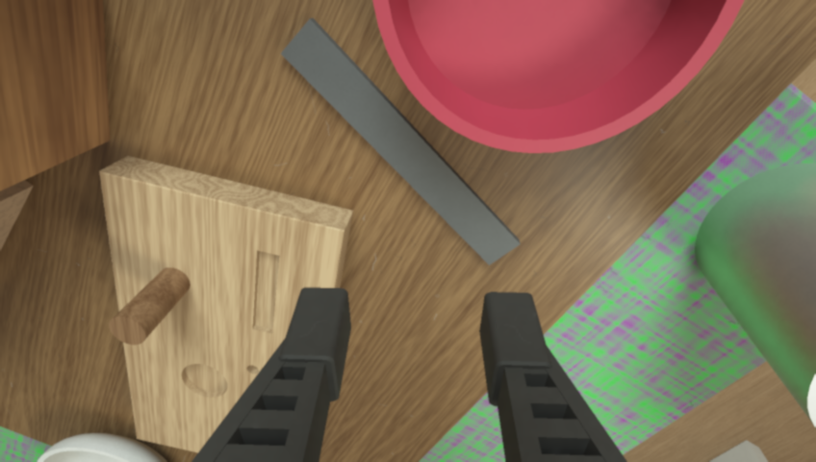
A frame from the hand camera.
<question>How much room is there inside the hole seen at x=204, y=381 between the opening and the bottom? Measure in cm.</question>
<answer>0.4 centimeters</answer>
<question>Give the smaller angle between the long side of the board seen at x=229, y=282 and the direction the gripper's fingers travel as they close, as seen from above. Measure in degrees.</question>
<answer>78 degrees</answer>
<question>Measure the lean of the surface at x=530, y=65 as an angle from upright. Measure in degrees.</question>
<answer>90 degrees</answer>
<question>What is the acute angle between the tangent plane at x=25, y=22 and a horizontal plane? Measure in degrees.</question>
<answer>90 degrees</answer>
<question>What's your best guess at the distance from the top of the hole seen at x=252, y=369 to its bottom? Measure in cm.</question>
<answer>0.3 centimeters</answer>
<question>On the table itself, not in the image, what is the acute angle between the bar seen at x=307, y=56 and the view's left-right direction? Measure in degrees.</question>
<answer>46 degrees</answer>
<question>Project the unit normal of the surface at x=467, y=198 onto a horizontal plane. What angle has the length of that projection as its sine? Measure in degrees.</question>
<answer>0 degrees</answer>
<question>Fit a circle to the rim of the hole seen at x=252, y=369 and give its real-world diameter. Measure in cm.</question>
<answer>0.6 centimeters</answer>
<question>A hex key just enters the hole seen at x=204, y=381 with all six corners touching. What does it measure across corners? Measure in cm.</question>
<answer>2.3 centimeters</answer>
